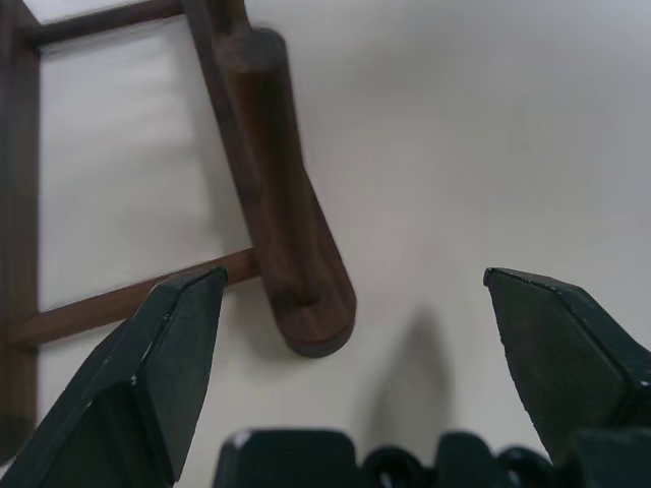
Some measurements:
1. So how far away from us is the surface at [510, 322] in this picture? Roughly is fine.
4 inches
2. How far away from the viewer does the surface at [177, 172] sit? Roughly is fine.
6 inches
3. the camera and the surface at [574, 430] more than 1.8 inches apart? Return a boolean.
True
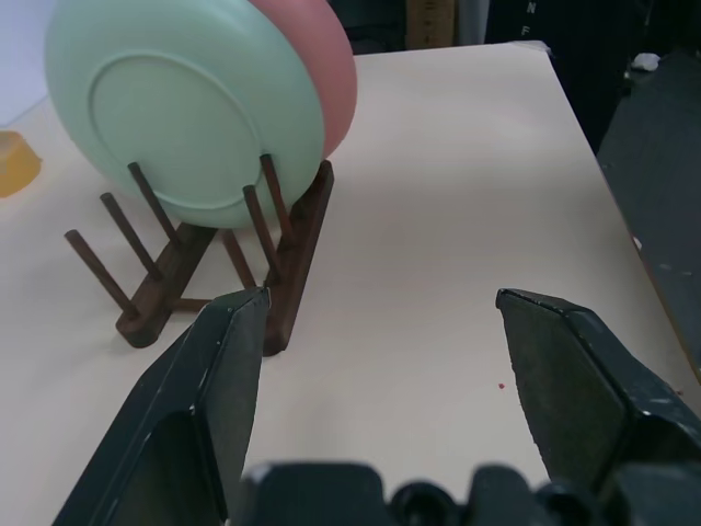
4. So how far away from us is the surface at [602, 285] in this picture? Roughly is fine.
11 inches
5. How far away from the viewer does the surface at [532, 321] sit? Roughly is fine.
3 inches
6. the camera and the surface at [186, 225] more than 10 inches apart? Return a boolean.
True
